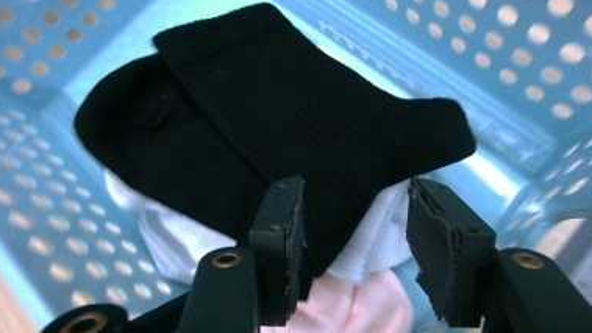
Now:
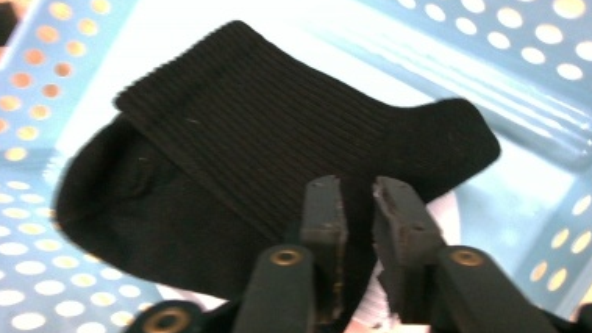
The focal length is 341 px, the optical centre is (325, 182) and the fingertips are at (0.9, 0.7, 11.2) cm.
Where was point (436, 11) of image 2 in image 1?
[435, 29]
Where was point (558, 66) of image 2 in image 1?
[525, 88]
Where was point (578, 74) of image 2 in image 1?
[540, 96]
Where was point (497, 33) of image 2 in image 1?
[482, 54]
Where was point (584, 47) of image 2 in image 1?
[548, 71]
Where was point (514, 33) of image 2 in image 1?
[496, 55]
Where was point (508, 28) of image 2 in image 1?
[491, 50]
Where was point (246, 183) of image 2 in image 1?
[257, 133]
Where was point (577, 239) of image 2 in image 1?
[525, 222]
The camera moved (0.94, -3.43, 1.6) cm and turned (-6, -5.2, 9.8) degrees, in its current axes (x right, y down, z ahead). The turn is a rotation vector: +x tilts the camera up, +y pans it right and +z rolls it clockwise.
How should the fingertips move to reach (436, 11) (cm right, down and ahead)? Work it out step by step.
Match in image 1: (435, 29)
Lens distortion: small
Without the rotation = (435, 29) rotated by (6, 5.2, -9.8) degrees = (444, -43)
Disparity in y = -43 − 11 = -54 px
Pixels from centre = -43 − 182 = -225 px
Depth = (focal length × move down − pixels from centre × move ahead) / disparity = (341 × (-3.43) − (-225) × 1.6) / (-54) = (-1169.63 − (-360)) / (-54) = -809.63 / (-54) = 15.0 cm
Right of the camera = (x − centre x) × depth / focal length = (436 − 325) × 15.0 / 341 = 4.9 cm
Down from the camera = (y − centre y) × depth / focal length = (11 − 182) × 15.0 / 341 = -7.5 cm
From the fingertips = (right, down, depth) − fingertips = (4.9, -7.5, 15.0) − (0.9, 0.7, 11.2) = (4.0, -8.2, 3.8) cm
Would the fingertips close on that exact spot? no
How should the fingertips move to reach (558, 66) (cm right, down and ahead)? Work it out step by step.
Match in image 1: (525, 88)
Lens distortion: small
Without the rotation = (525, 88) rotated by (6, 5.2, -9.8) degrees = (554, 2)
Disparity in y = 2 − 66 = -64 px
Pixels from centre = 2 − 182 = -180 px
Depth = (focal length × move down − pixels from centre × move ahead) / disparity = (341 × (-3.43) − (-180) × 1.6) / (-64) = (-1169.63 − (-288)) / (-64) = -881.63 / (-64) = 13.8 cm
Right of the camera = (x − centre x) × depth / focal length = (558 − 325) × 13.8 / 341 = 9.4 cm
Down from the camera = (y − centre y) × depth / focal length = (66 − 182) × 13.8 / 341 = -4.7 cm
From the fingertips = (right, down, depth) − fingertips = (9.4, -4.7, 13.8) − (0.9, 0.7, 11.2) = (8.5, -5.4, 2.6) cm
Would the fingertips close on that exact spot? no
